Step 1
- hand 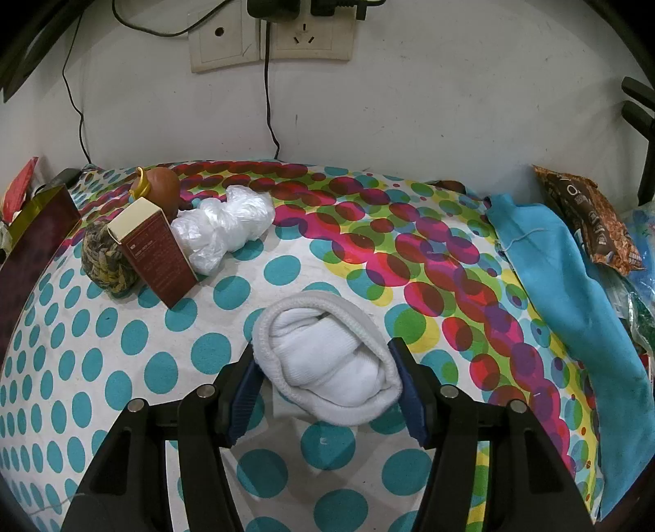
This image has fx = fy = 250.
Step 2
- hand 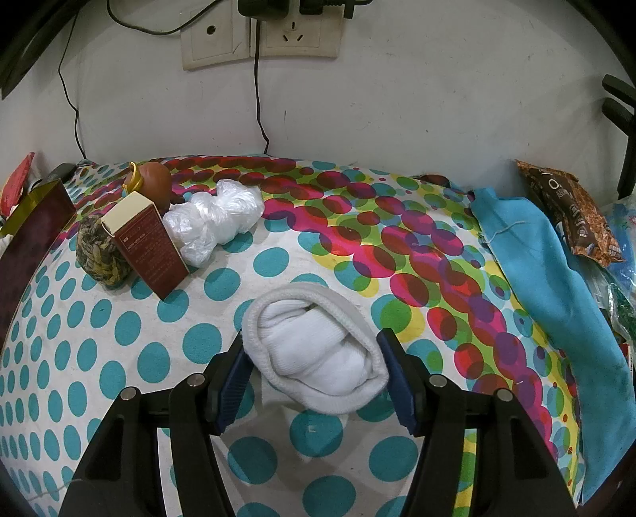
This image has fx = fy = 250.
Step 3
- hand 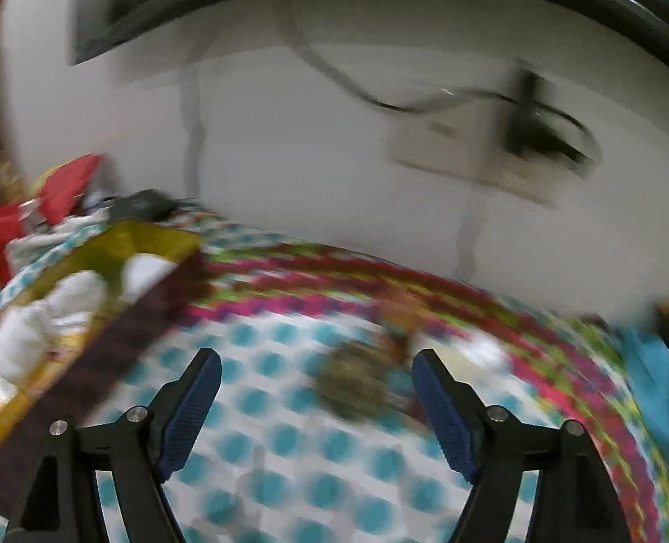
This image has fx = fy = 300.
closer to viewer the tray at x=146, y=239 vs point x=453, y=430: point x=453, y=430
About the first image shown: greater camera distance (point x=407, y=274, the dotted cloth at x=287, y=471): point x=407, y=274
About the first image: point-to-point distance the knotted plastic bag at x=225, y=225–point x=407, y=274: 120 mm
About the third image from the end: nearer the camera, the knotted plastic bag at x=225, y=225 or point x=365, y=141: the knotted plastic bag at x=225, y=225
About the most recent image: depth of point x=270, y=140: 331 mm
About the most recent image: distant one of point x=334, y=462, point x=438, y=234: point x=438, y=234
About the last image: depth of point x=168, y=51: 302 mm
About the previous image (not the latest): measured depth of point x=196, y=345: 119 mm
